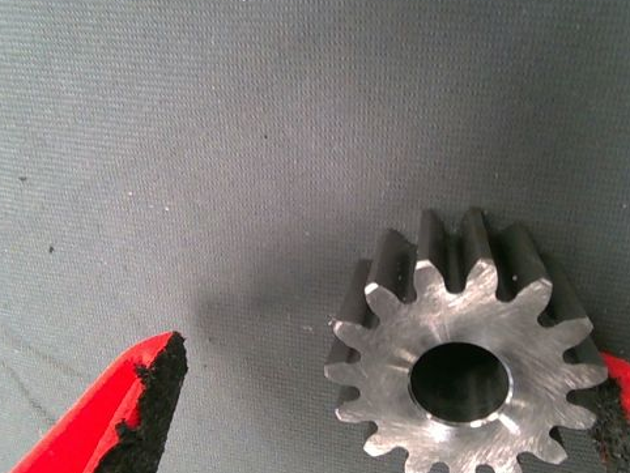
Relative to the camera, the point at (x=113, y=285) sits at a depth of 4.4 in.
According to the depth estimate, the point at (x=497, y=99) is 3.2 in from the camera.
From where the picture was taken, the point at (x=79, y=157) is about 4.0 in away.
